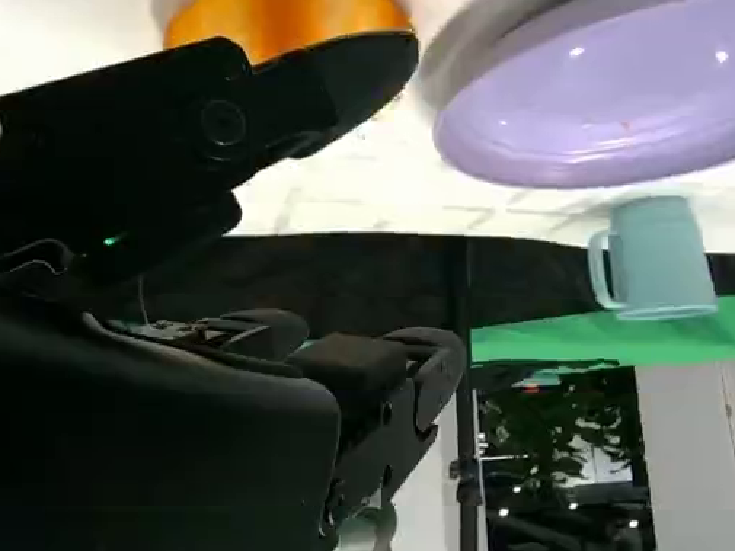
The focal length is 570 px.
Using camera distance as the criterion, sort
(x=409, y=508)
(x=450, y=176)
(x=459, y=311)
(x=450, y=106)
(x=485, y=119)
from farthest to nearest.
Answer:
(x=409, y=508) → (x=459, y=311) → (x=450, y=176) → (x=485, y=119) → (x=450, y=106)

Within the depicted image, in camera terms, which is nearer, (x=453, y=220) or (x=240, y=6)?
(x=240, y=6)

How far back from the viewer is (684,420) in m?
2.594

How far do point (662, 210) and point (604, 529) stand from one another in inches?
193.47

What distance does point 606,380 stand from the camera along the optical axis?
438.0 centimetres

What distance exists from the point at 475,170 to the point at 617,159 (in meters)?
0.095

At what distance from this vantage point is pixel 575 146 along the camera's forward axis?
0.357m

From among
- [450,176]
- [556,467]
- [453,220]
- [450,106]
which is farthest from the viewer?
[556,467]

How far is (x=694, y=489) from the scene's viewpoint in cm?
254.0

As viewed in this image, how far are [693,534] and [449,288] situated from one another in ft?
7.827

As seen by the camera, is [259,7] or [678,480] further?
[678,480]

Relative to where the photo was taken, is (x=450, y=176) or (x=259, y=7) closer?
(x=259, y=7)

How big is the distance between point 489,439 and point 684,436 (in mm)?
1896

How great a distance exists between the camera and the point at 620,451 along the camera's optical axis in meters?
4.406

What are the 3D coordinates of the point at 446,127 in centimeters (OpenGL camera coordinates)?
(3.9, 7.5, -28.7)

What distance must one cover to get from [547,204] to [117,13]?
1.260ft

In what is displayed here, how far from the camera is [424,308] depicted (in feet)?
2.785

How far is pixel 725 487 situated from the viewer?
7.933 feet

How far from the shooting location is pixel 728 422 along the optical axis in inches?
94.90

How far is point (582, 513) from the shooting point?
183.33 inches

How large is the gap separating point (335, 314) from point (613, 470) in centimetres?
429.1

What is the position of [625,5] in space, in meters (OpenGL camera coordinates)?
(0.093, 0.099, -0.205)

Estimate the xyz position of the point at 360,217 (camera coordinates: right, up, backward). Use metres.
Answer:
(-0.007, 0.054, -0.528)
